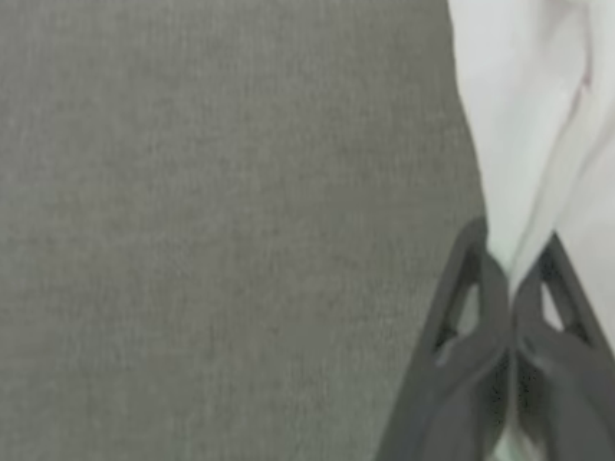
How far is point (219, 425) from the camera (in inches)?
9.11

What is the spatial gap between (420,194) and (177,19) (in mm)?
122

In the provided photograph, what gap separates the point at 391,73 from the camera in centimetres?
25.5

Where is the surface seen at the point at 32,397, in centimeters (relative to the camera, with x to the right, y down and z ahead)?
(-8.0, 4.9, 25.1)

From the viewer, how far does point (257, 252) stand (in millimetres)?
245

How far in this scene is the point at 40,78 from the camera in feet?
0.96

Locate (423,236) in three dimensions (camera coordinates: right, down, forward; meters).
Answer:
(0.037, 0.002, 0.232)

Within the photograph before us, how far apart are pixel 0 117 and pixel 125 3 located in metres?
0.06

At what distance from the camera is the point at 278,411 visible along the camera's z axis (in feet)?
0.75

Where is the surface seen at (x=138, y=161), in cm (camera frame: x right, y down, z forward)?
(-5.6, -2.5, 26.8)

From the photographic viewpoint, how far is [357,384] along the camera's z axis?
0.22 metres

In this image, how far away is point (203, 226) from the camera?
25.4 cm

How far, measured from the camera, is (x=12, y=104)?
29.2 cm

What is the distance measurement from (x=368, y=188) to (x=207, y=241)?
5.4 cm

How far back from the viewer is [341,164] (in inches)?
9.75

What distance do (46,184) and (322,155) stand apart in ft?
0.31
